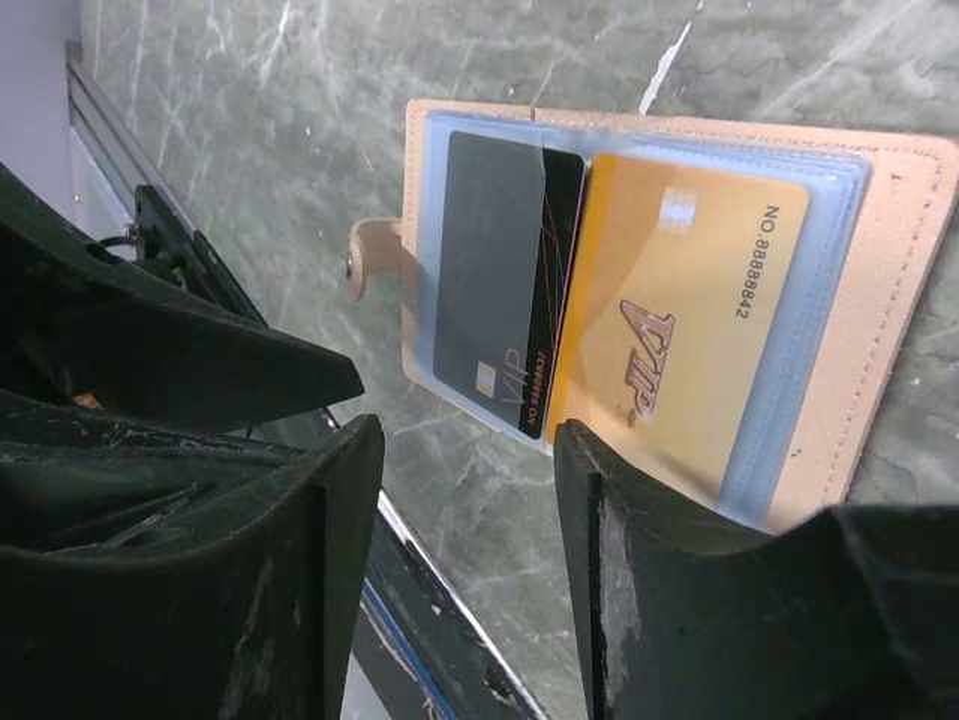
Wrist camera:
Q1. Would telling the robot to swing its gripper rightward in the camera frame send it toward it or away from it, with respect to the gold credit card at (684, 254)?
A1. toward it

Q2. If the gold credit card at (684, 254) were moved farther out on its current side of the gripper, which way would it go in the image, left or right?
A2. right

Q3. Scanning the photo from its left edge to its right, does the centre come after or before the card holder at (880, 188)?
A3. before

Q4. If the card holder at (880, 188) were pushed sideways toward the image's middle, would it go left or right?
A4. left

